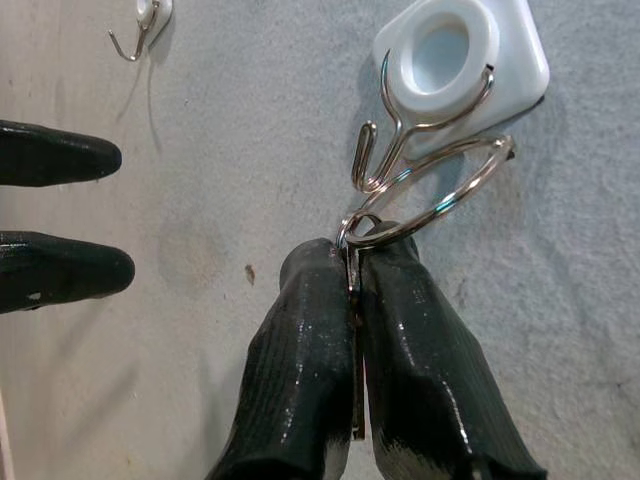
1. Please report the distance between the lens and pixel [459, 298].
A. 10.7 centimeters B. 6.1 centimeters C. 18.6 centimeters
A.
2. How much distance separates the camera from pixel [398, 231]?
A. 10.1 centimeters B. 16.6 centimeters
A.
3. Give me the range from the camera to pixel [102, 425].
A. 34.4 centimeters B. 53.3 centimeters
A.
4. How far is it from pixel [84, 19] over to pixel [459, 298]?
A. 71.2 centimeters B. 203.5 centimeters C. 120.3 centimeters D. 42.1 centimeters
D.
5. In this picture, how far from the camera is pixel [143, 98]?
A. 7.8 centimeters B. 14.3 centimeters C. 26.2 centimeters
C.
